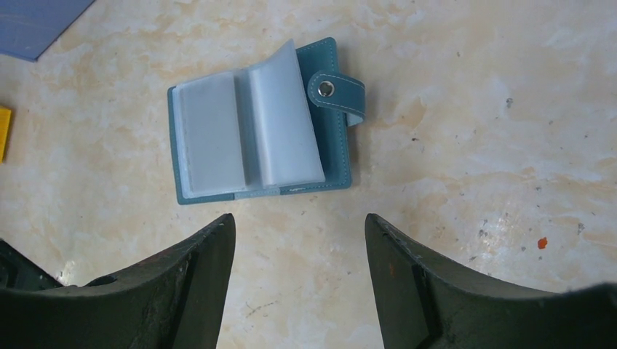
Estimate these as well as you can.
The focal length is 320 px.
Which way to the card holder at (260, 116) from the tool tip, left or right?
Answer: left
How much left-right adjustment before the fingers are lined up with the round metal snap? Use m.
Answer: 0.015m to the right
